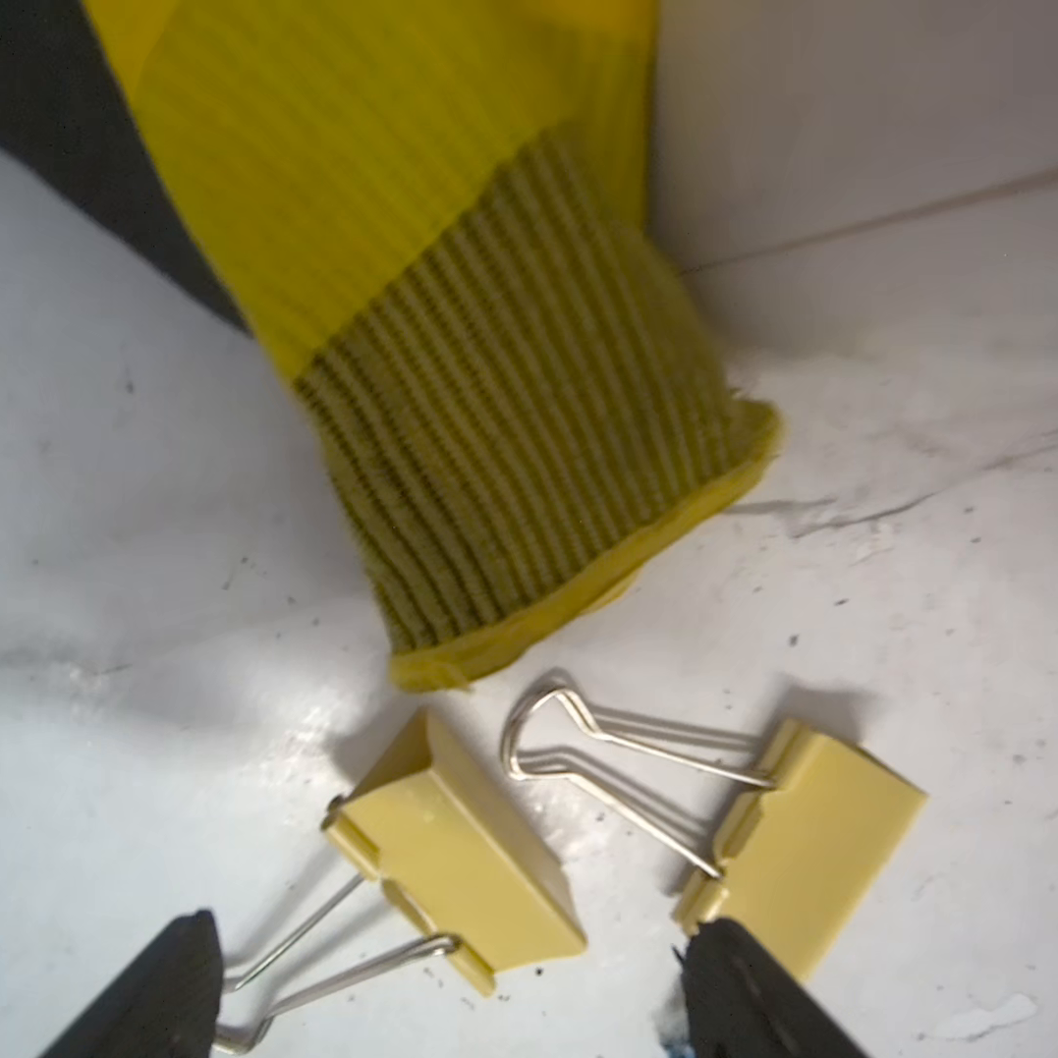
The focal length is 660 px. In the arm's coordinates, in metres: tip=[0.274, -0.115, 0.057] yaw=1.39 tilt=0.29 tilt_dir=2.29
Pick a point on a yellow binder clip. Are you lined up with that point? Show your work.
Yellow binder clip: at (458, 869)
Going straight down, the gripper lands at: (439, 842)
Gap right in the image ≈ 0.003 m
Gap up in the image ≈ -0.007 m
Image right, in the arm's axes = (cos(yaw), sin(yaw)) = (cos(1.39), sin(1.39)) = (0.180, 0.984)
Image up, in the arm's axes = (-sin(yaw), cos(yaw)) = (-0.984, 0.180)
Move = gap right × image right + gap up × image up = 0.003 × (0.180, 0.984) + (-0.007) × (-0.984, 0.180) = (0.007, 0.002) m
Target = tip + move = (0.274, -0.115) + (0.007, 0.002) = (0.281, -0.113) m
Distance to move = √(0.007² + 0.002²) = 0.007 m
Lined up (within 0.02 m)? 0.007 < 0.02, so yes
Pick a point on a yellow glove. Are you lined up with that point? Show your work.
Yellow glove: at (453, 305)
Going straight down, the gripper lands at: (439, 842)
Gap right in the image ≈ 0.000 m
Gap up in the image ≈ 0.083 m
Image right, in the arm's axes = (cos(yaw), sin(yaw)) = (cos(1.39), sin(1.39)) = (0.180, 0.984)
Image up, in the arm's axes = (-sin(yaw), cos(yaw)) = (-0.984, 0.180)
Move = gap right × image right + gap up × image up = 0.000 × (0.180, 0.984) + 0.083 × (-0.984, 0.180) = (-0.082, 0.015) m
Target = tip + move = (0.274, -0.115) + (-0.082, 0.015) = (0.192, -0.100) m
Distance to move = √((-0.082)² + 0.015²) = 0.083 m
Lined up (within 0.02 m)? 0.083 ≥ 0.02, so no
